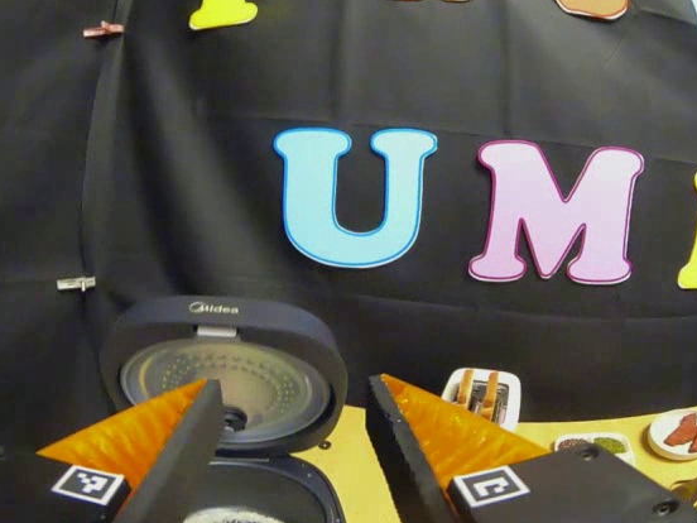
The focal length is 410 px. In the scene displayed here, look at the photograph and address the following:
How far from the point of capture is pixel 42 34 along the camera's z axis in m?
0.613

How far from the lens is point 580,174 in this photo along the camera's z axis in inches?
27.42

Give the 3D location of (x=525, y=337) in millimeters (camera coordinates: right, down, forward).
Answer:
(365, 188, 769)

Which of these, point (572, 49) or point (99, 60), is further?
point (99, 60)

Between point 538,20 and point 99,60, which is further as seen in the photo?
point 99,60

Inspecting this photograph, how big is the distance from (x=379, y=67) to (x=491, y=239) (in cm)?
45.7

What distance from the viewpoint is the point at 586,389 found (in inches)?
29.59

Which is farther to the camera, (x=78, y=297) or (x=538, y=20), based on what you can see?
(x=78, y=297)

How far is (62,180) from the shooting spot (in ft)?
2.548

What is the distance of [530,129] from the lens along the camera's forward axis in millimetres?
704

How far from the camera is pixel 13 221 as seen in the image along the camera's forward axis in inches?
26.00

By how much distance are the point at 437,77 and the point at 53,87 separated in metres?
0.900

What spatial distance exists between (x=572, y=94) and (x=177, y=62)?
0.916m

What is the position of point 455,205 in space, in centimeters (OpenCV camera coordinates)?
(20.9, -11.8, 76.1)

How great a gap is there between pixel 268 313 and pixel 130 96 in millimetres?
878

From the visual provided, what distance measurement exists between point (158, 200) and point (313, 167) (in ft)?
1.256

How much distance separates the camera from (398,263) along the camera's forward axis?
79.8 cm

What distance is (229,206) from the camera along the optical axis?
0.846 meters

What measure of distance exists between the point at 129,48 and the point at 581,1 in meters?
1.149

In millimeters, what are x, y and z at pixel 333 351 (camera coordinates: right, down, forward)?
(-11, 85, 327)

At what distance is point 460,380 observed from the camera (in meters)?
0.641
